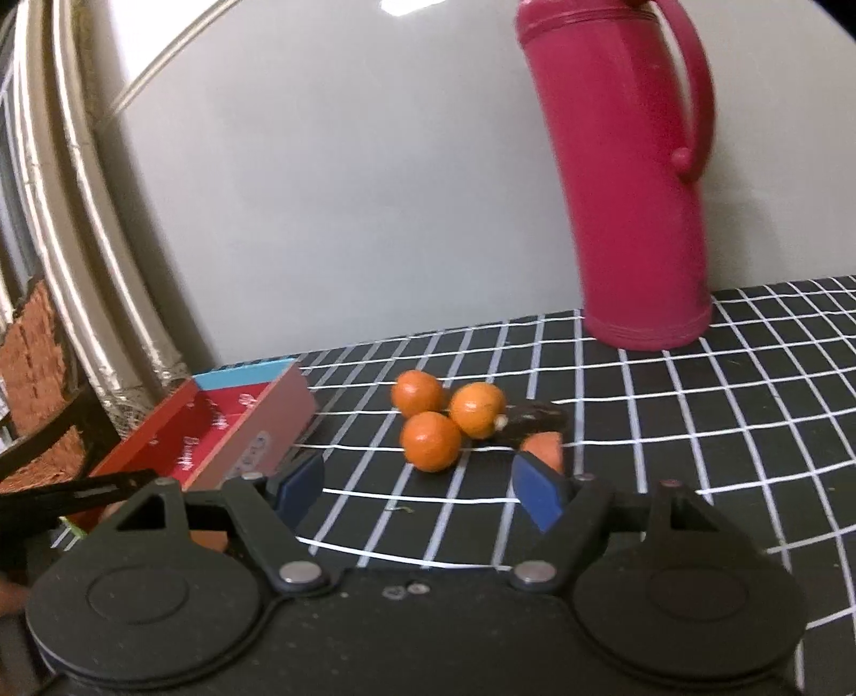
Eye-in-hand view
Check this for me: is the small orange-brown fruit located at (x=429, y=436) narrower than 0.08 metres? Reply YES or NO.
Answer:
YES
To bring the tall red jug to the small orange-brown fruit located at (x=429, y=436), is the motion to the right or to the left in the image?
Answer:
left
For the small orange-brown fruit located at (x=429, y=436) to reach the tall red jug, which vertical direction in the image does it need to move?
Answer:
up
